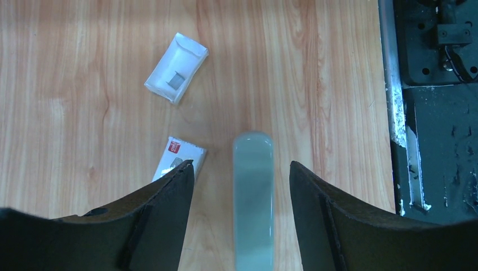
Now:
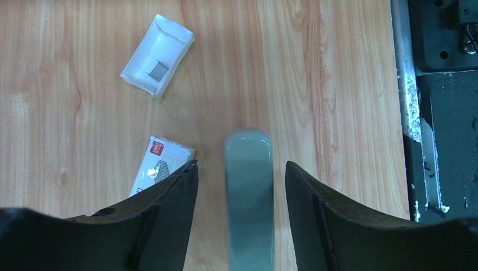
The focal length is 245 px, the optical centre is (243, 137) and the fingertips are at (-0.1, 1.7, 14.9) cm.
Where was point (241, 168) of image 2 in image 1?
[246, 166]
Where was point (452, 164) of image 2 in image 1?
[434, 167]
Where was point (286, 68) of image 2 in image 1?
[287, 80]
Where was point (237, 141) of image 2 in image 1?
[243, 142]
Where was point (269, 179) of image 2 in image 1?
[270, 176]
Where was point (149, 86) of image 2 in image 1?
[168, 93]
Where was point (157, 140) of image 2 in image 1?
[174, 140]
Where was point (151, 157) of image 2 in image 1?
[169, 154]
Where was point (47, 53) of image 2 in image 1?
[81, 64]
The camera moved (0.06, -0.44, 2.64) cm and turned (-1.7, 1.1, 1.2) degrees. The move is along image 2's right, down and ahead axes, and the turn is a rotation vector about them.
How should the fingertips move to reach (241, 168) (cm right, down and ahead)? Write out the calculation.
In image 1: (246, 166)
Lens distortion: small
With the camera's turn undone = (246, 166) rotated by (1.7, -1.1, -1.2) degrees = (242, 159)
Parallax in y = 159 - 168 = -9 px, too small to triangulate
Depth: about 13.4 cm
Right of the camera = (x - centre x) * depth / focal length = (241 - 243) * 13.4 / 245 = -0.1 cm
Down from the camera = (y - centre y) * depth / focal length = (168 - 137) * 13.4 / 245 = 1.7 cm
From the fingertips = (right, down, depth) - fingertips = (-0.1, 1.7, 13.4) - (-0.1, 1.7, 14.9) = (0.0, 0.0, -1.5) cm
Between the fingers? maybe
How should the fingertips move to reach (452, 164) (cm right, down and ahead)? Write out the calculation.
In image 1: (434, 167)
Lens distortion: small
With the camera's turn undone = (434, 167) rotated by (1.7, -1.1, -1.2) degrees = (427, 155)
Parallax in x = 427 - 452 = -25 px
Pixels from centre = 427 - 243 = 184 px
Depth = (focal length * move right - pixels from centre * move ahead) / parallax = (245 * 0.06 - 184 * 2.64) / (-25) = (14.7 - 485.76) / (-25) = -471.06 / (-25) = 18.8 cm
Right of the camera: about 16.3 cm
Down from the camera: about 2.0 cm
From the fingertips = (right, down, depth) - fingertips = (16.3, 2.0, 18.8) - (-0.1, 1.7, 14.9) = (16.4, 0.3, 3.9) cm
Between the fingers? no
